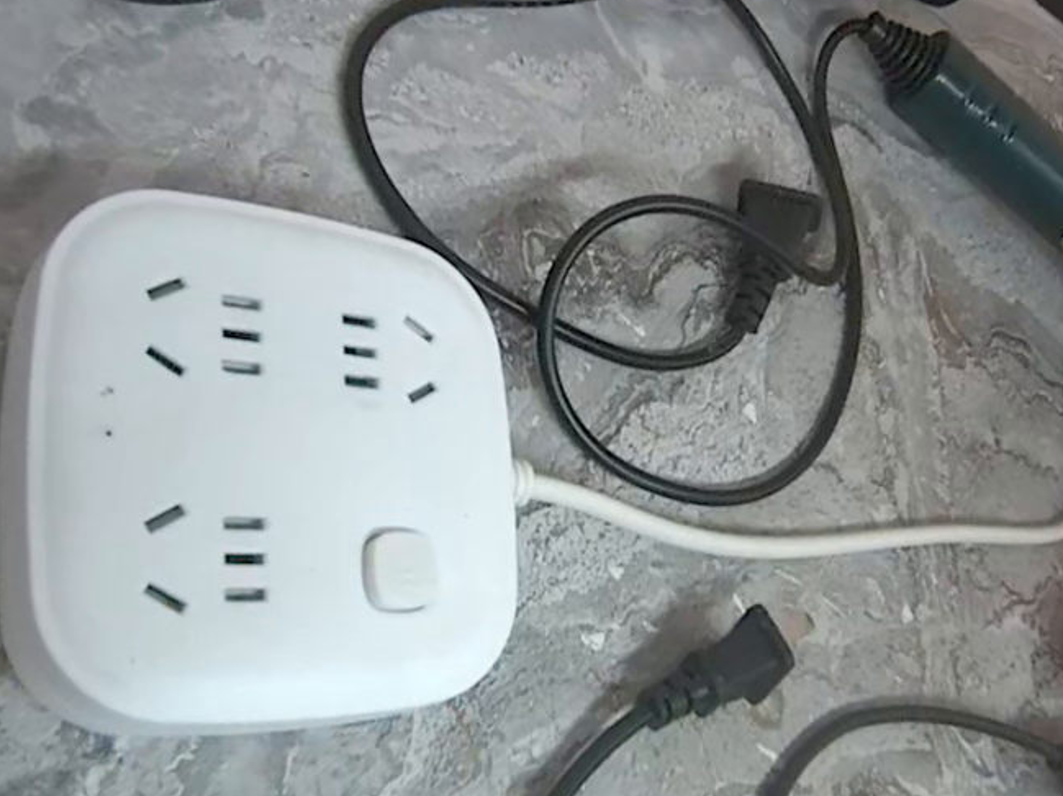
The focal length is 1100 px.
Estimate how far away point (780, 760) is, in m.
0.313
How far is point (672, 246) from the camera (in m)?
0.342
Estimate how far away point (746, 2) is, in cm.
38.3
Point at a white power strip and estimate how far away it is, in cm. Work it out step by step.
Pixel: (264, 449)
Edge pixels: (257, 205), (257, 731)
Apparent size = 731 - 205 = 526 px
True size ≈ 9.6 cm
Distance = focal length × true size / apparent size = 1100 × 9.6 / 526 = 20.1 cm
